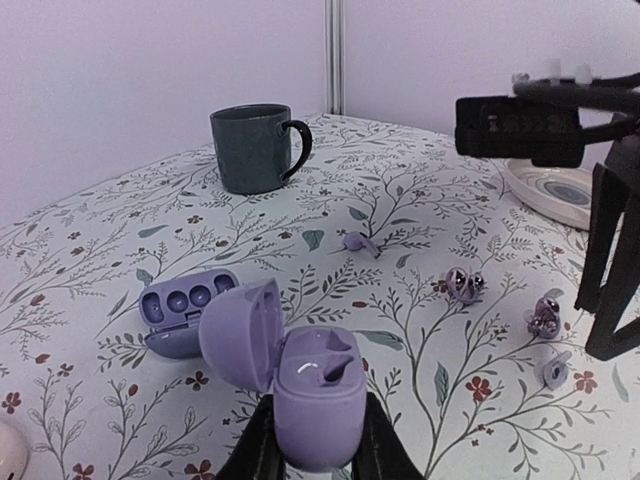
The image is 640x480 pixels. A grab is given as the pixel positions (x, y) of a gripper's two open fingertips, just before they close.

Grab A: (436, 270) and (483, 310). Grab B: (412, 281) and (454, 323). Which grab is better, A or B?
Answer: A

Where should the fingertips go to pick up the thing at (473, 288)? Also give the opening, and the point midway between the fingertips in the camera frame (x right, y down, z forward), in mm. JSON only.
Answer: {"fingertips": [[431, 278], [494, 296]], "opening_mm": 48, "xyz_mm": [103, 37, 224]}

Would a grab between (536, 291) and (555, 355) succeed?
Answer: Yes

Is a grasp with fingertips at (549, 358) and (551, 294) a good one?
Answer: Yes

